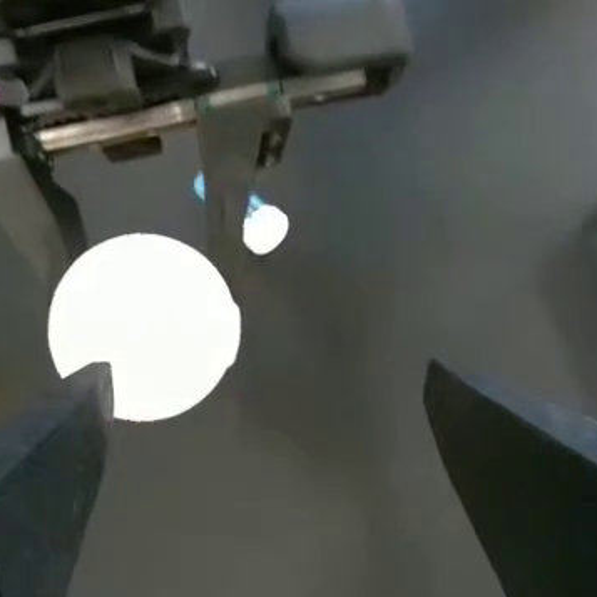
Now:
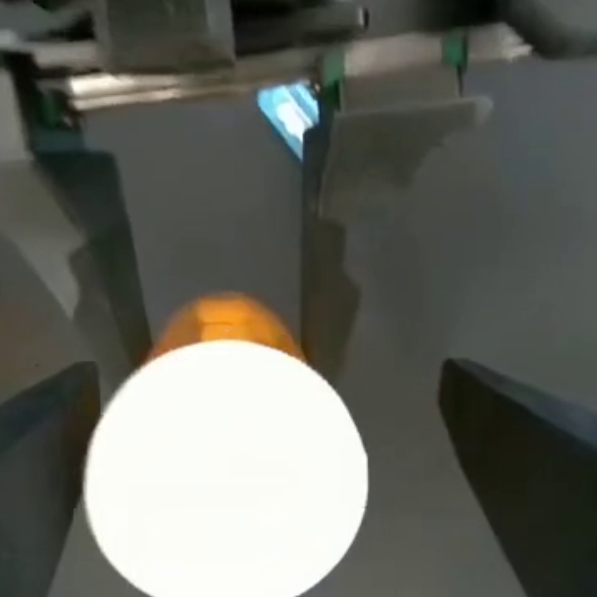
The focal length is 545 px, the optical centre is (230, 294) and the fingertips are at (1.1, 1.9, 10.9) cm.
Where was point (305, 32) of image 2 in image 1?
[180, 85]
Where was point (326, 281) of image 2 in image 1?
[221, 241]
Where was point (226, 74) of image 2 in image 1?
[139, 117]
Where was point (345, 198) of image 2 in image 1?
[219, 176]
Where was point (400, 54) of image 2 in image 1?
[242, 93]
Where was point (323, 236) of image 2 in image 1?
[213, 209]
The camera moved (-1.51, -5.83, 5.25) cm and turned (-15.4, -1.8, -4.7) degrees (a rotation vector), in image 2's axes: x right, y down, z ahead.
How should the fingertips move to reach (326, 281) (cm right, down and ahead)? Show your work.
In image 1: (221, 241)
Lens distortion: small
With the camera's turn undone = (221, 241) rotated by (15.4, 1.8, 4.7) degrees = (249, 86)
Parallax in y = 86 - 281 = -195 px
Pixels from centre = 86 - 294 = -208 px
Depth = (focal length · move down - pixels from centre · move ahead) / parallax = (545 · (-5.83) - (-208) · 5.25) / (-195) = (-3177.35 - (-1092)) / (-195) = -2085.35 / (-195) = 10.7 cm
Right of the camera = (x - centre x) · depth / focal length = (326 - 230) · 10.7 / 545 = 1.9 cm
Down from the camera = (y - centre y) · depth / focal length = (281 - 294) · 10.7 / 545 = -0.3 cm
From the fingertips = (right, down, depth) - fingertips = (1.9, -0.3, 10.7) - (1.1, 1.9, 10.9) = (0.8, -2.2, -0.2) cm
Between the fingers? no
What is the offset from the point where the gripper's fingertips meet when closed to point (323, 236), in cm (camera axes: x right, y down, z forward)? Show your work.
In image 1: (213, 209)
Lens distortion: small
With the camera's turn undone = (213, 209) rotated by (15.4, 1.8, 4.7) degrees = (243, 48)
Parallax in y = 48 - 236 = -188 px
Pixels from centre = 48 - 294 = -246 px
Depth = (focal length · move down - pixels from centre · move ahead) / parallax = (545 · (-5.83) - (-246) · 5.25) / (-188) = (-3177.35 - (-1291.5)) / (-188) = -1885.85 / (-188) = 10.0 cm
Right of the camera = (x - centre x) · depth / focal length = (323 - 230) · 10.0 / 545 = 1.7 cm
Down from the camera = (y - centre y) · depth / focal length = (236 - 294) · 10.0 / 545 = -1.1 cm
From the fingertips = (right, down, depth) - fingertips = (1.7, -1.1, 10.0) - (1.1, 1.9, 10.9) = (0.6, -3.0, -0.9) cm
Between the fingers? no
